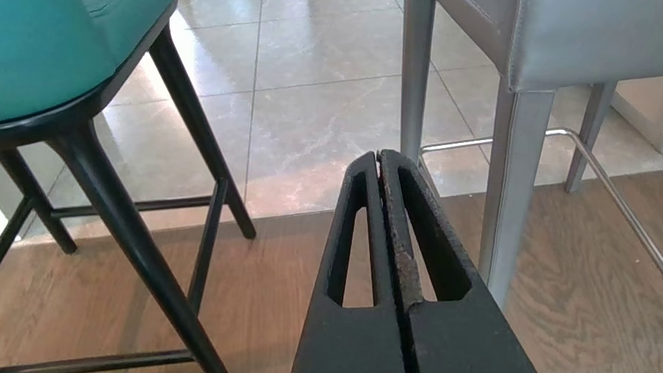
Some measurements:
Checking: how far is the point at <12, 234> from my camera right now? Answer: 85.3 cm
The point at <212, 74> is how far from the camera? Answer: 168.5 cm
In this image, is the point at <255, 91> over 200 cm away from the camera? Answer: no
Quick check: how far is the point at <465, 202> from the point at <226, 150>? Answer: 66.7 cm
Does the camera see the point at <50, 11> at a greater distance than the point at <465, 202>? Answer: no
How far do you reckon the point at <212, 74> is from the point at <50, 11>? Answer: 135.5 cm
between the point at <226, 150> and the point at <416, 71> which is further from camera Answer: the point at <226, 150>
